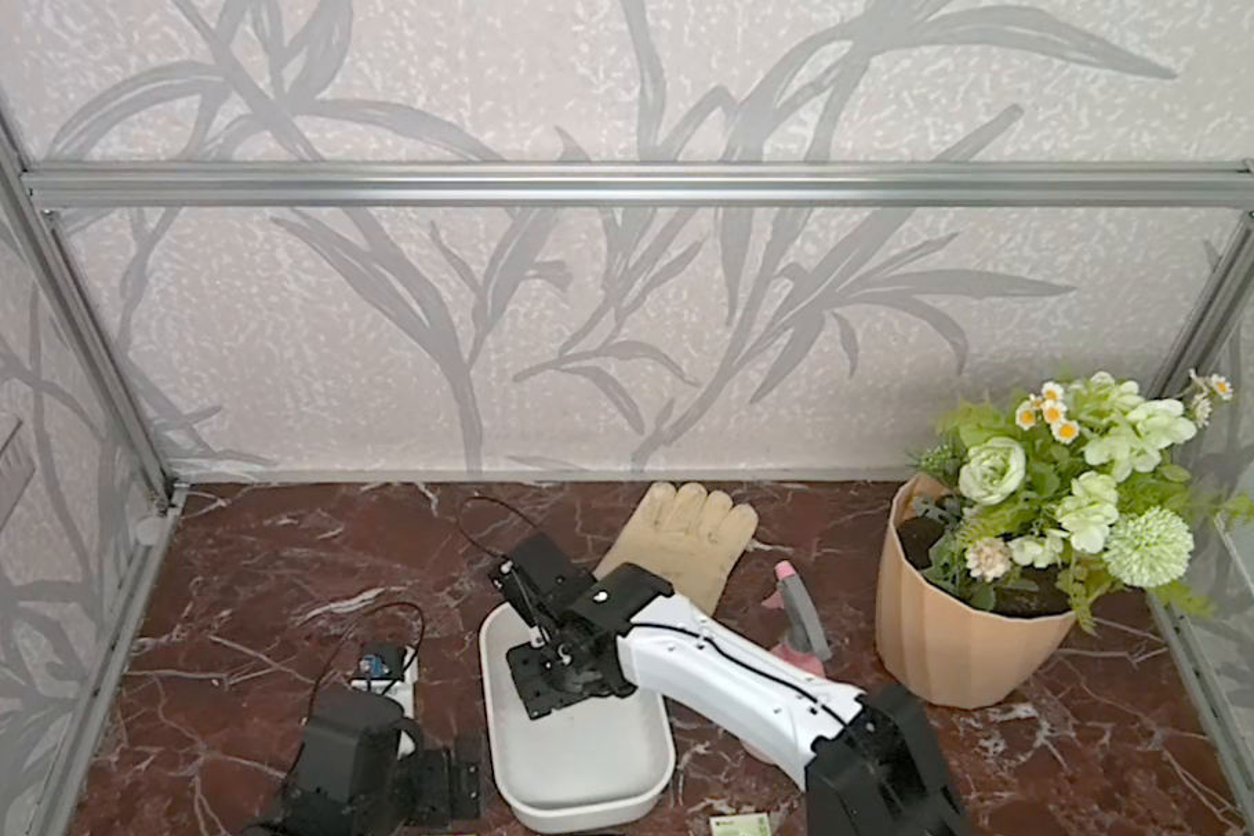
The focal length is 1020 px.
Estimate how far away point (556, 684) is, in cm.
89.4
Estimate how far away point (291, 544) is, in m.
1.173
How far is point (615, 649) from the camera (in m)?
0.739
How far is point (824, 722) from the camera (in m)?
0.641
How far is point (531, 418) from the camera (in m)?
1.208
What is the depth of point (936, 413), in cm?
121.4
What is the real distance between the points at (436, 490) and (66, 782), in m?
0.502
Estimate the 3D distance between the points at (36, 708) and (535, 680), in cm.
52.4
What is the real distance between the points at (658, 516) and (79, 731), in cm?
66.5
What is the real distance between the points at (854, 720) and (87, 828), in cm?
72.3
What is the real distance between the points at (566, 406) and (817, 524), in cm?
32.7
